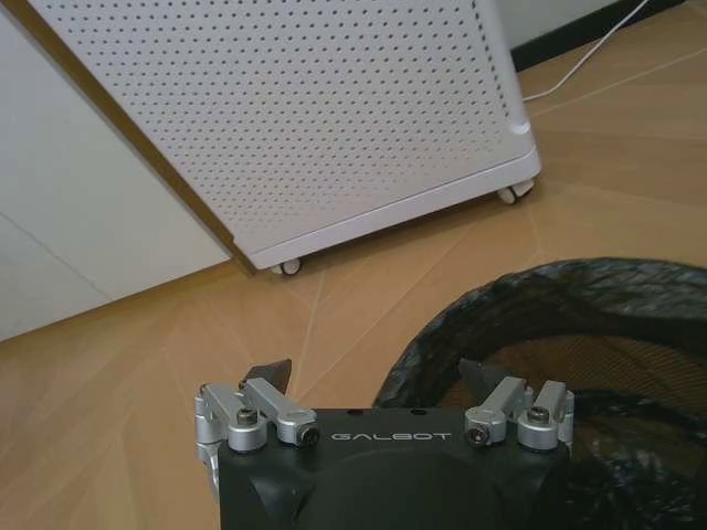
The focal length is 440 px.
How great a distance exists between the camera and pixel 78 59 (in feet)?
2.205

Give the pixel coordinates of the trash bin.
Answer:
(574, 332)

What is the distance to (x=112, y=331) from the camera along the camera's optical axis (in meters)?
1.141

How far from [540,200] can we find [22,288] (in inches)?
49.73

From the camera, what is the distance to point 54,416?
0.979 meters

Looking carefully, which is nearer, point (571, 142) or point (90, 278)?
point (571, 142)

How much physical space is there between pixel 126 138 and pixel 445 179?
55.9 cm

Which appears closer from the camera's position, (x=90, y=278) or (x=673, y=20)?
(x=673, y=20)

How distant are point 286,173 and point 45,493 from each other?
2.428ft

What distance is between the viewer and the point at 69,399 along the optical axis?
100.4 centimetres

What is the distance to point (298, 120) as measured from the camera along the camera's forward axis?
65.9 cm

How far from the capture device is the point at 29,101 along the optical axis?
2.418 feet

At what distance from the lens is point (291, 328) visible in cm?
79.0

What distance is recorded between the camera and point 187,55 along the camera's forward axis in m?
0.612

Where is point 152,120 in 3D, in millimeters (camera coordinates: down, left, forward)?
(-243, 323, 692)

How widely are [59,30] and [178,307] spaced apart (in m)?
0.617

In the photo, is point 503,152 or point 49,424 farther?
point 49,424

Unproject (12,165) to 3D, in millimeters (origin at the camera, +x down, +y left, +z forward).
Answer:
(-211, 669, 842)
